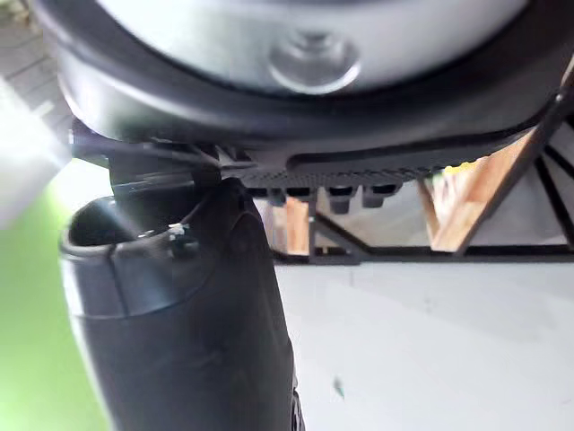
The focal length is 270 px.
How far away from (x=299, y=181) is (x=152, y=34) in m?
0.046

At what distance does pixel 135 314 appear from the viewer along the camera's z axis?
51 mm

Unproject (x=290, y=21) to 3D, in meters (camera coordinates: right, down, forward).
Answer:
(0.000, -0.032, 0.043)

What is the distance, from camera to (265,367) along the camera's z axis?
0.229 ft

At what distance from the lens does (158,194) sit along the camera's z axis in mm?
61

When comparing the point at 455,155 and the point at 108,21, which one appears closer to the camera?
the point at 108,21

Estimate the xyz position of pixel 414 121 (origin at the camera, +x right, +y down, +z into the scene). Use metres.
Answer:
(0.025, -0.020, 0.056)

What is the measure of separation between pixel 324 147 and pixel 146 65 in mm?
37

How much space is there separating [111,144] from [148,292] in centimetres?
3.4

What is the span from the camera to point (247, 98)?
54mm

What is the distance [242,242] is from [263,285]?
0.043 feet

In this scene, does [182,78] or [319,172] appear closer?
[182,78]

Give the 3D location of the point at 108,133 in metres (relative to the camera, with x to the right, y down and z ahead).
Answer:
(-0.040, -0.019, 0.059)

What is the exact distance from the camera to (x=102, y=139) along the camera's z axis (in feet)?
0.198

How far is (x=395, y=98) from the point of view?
2.15 inches

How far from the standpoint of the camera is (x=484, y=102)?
0.178 feet

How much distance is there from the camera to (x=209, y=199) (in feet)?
0.203

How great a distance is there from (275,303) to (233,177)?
37 mm

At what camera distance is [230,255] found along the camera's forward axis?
62 mm

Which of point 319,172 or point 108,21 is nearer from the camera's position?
point 108,21
